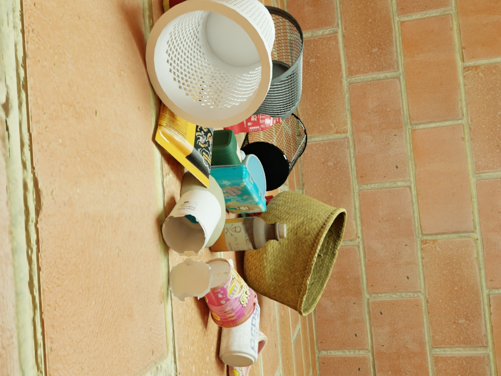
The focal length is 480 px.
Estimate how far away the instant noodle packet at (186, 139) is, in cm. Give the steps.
Endpoints: (162, 103), (208, 186)
Physical size ≈ 16.8 cm
Apparent size = √((208 − 162)² + (186 − 103)²) = 95 px
Distance from the camera = focal length × physical size / apparent size = 480 × 16.8 / 95 = 84.9 cm
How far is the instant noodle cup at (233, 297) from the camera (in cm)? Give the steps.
Endpoints: (226, 259), (226, 328)
Physical size ≈ 13.0 cm
Apparent size = 328 − 259 = 69 px
Distance from the camera = focal length × physical size / apparent size = 480 × 13.0 / 69 = 90.4 cm
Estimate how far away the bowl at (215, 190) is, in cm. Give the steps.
Endpoints: (185, 170), (219, 235)
Physical size ≈ 13.9 cm
Apparent size = √((219 − 185)² + (235 − 170)²) = 73 px
Distance from the camera = focal length × physical size / apparent size = 480 × 13.9 / 73 = 91.4 cm
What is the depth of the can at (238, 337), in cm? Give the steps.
Endpoints: (256, 303), (253, 363)
Physical size ≈ 12.7 cm
Apparent size = √((256 − 253)² + (363 − 303)²) = 60 px
Distance from the camera = focal length × physical size / apparent size = 480 × 12.7 / 60 = 101.6 cm
